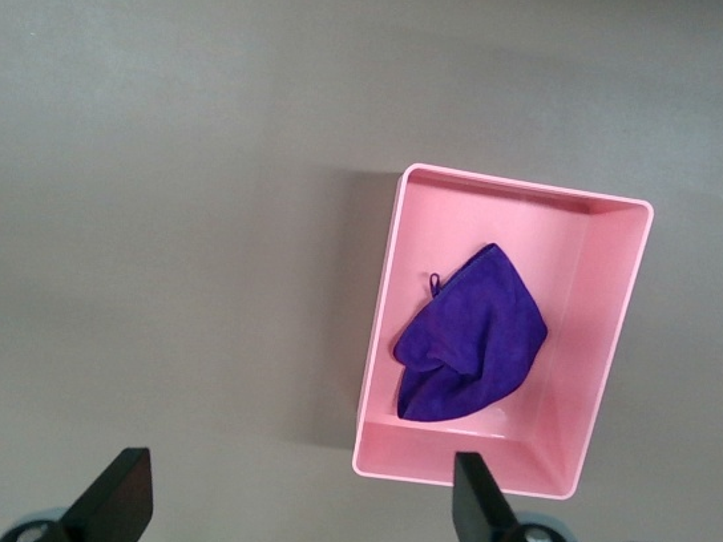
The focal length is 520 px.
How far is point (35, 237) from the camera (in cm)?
56.8
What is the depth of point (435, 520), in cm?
65.7
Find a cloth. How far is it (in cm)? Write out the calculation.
Position in the image: (472, 338)
Opposite edges: (398, 393), (531, 295)
Apparent size = √((531 - 398)² + (393 - 295)²) = 165 px
True size ≈ 19.2 cm
Distance from the camera = focal length · true size / apparent size = 520 · 19.2 / 165 = 60.5 cm
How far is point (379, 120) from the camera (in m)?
0.550
